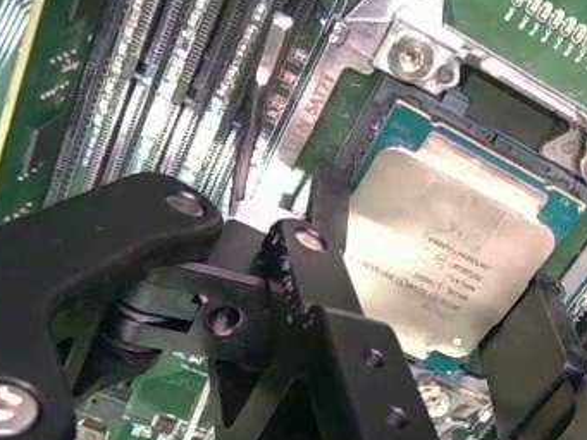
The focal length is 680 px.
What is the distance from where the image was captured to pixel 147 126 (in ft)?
0.48

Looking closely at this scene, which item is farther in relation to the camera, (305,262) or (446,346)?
(446,346)

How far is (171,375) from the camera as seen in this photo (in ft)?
0.58

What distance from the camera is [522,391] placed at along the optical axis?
0.13m

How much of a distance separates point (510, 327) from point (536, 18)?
6.4 centimetres

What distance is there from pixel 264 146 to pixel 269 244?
0.122ft

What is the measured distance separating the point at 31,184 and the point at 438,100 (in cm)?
8.1

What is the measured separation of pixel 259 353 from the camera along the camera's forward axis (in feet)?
0.35

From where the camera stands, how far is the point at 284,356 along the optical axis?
9.5cm

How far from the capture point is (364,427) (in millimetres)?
72

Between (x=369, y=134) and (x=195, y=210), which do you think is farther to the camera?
(x=369, y=134)

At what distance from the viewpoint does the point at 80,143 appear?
0.15 meters

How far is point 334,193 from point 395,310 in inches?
1.20

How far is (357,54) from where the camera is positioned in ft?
0.45

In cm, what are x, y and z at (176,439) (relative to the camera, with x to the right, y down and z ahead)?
(-3.2, 6.0, 18.6)

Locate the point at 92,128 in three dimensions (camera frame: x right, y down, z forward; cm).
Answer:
(-4.1, -1.8, 14.8)

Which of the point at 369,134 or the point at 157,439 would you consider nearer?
the point at 369,134
